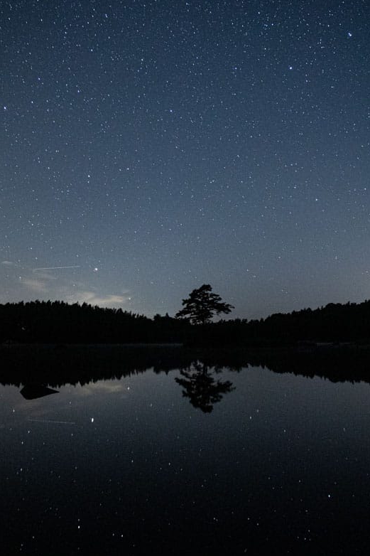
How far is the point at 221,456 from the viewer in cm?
863

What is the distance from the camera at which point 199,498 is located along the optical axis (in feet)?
21.7

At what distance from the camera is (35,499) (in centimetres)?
672

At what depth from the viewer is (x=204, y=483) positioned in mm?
7233

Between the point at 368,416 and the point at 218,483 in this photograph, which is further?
the point at 368,416

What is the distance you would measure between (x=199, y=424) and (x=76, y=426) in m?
3.66

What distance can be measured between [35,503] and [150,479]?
79.9 inches

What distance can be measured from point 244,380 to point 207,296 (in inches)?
1662

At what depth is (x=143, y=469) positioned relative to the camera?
7967 mm

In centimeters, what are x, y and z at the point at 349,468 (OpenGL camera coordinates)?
(328, -379, -786)

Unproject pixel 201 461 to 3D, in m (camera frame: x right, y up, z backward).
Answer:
(0.35, -3.87, -8.36)

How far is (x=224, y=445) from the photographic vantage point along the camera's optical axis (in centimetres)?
944

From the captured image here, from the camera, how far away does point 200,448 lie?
30.2 ft

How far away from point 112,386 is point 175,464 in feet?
40.7

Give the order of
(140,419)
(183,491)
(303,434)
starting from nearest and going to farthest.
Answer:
(183,491)
(303,434)
(140,419)

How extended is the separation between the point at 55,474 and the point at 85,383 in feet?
44.7

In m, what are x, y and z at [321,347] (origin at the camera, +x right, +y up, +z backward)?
(20.15, -10.20, -56.81)

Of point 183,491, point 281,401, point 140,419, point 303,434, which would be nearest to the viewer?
point 183,491

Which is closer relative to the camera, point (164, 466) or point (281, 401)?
point (164, 466)

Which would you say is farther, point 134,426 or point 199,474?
point 134,426

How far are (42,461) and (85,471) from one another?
1.22 metres

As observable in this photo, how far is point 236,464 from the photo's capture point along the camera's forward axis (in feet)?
26.7

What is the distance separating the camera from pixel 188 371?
26.4 m
